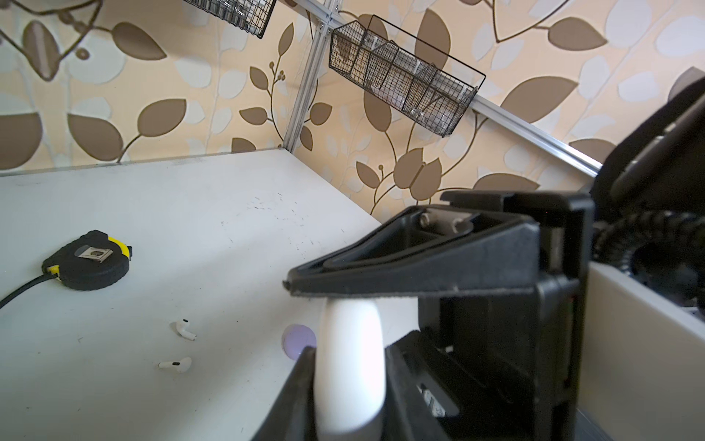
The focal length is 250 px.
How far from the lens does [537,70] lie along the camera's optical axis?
577 millimetres

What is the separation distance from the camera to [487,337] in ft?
0.352

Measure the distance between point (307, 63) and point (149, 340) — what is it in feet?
2.661

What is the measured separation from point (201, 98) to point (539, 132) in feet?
2.686

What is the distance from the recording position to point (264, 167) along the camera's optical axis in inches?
29.30

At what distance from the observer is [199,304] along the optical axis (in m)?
0.364

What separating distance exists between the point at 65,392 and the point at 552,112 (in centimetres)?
92.7

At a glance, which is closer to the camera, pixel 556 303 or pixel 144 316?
pixel 556 303

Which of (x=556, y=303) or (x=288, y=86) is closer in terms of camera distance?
(x=556, y=303)

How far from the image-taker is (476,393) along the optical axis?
10.7 cm

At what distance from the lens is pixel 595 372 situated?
0.088m

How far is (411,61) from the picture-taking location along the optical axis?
0.667 metres

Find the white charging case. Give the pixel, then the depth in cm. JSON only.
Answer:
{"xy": [349, 332], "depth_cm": 7.6}

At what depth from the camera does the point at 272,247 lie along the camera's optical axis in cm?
51.3

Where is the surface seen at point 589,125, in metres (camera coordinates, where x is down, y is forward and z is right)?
(-0.204, 0.560, 0.543)

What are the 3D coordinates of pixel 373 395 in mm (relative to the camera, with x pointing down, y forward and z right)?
(48, 72, 6)

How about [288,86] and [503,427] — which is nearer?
[503,427]

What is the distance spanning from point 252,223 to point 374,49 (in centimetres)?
55.7

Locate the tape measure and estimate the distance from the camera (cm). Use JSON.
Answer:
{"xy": [89, 259], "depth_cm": 31.4}
